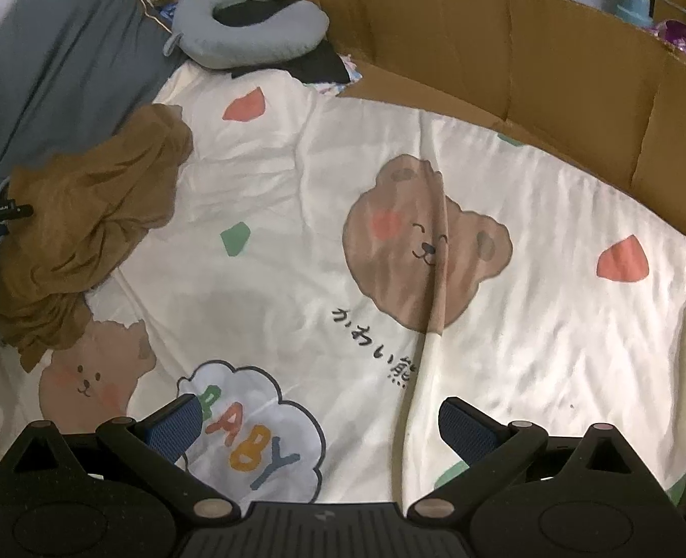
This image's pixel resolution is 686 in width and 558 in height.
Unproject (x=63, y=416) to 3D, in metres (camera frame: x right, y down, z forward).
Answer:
(-0.357, 0.168, 0.361)

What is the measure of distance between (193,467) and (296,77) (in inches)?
22.86

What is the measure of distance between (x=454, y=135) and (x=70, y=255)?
1.776 ft

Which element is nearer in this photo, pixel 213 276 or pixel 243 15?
pixel 213 276

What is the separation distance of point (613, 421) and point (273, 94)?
1.965 ft

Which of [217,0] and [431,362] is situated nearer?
[431,362]

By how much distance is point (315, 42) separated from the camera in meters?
0.556

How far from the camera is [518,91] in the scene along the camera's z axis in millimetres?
431

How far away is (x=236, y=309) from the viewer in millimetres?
389

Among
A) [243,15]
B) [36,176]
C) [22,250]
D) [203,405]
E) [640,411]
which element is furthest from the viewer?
[243,15]

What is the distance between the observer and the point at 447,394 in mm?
291

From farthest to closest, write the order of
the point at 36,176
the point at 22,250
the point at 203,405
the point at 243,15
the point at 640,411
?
the point at 243,15
the point at 36,176
the point at 22,250
the point at 203,405
the point at 640,411

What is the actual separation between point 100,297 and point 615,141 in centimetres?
69.7

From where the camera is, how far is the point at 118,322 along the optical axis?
1.378 feet

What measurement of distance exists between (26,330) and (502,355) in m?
0.599

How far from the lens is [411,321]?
0.339 metres

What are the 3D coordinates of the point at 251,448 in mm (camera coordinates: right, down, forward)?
(-81, 148, 303)

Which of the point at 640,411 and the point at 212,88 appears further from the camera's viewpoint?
the point at 212,88

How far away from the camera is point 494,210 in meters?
0.384

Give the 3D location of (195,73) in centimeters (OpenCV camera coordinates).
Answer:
(-27.4, -40.0, 60.8)

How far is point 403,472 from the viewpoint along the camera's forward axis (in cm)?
26.5

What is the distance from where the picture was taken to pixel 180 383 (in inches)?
13.88

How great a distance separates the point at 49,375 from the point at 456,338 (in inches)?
20.57
